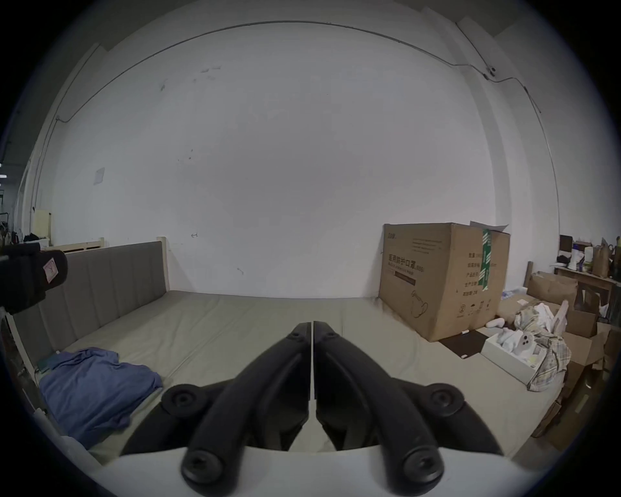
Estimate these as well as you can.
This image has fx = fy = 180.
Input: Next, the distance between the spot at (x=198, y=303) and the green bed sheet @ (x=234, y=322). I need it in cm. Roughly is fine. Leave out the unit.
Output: 35
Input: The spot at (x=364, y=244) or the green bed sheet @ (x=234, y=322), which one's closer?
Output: green bed sheet @ (x=234, y=322)
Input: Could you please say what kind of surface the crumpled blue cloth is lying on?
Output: It is lying on a bed-like surface with a pale greenish cover.
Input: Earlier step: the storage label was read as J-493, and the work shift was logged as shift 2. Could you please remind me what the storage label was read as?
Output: J-493
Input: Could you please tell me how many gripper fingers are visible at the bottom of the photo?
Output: There are two gripper fingers.
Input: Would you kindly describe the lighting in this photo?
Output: Rather dim and uneven.
